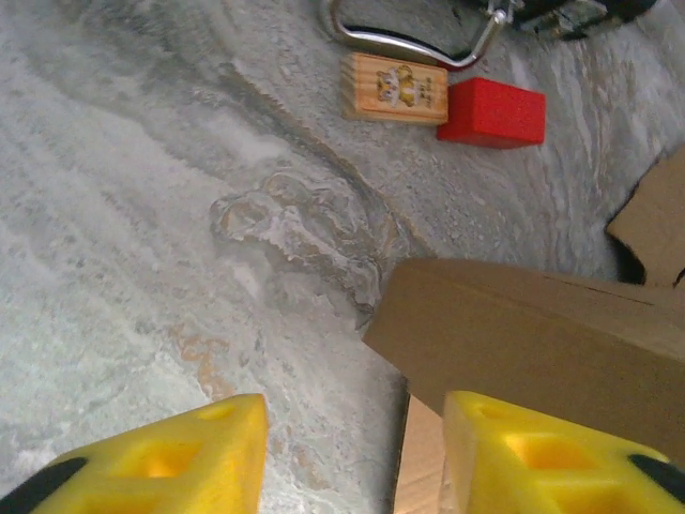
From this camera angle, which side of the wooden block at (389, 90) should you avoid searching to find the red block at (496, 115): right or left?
left
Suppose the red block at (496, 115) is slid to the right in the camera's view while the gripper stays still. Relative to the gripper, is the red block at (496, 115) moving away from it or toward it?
away from it
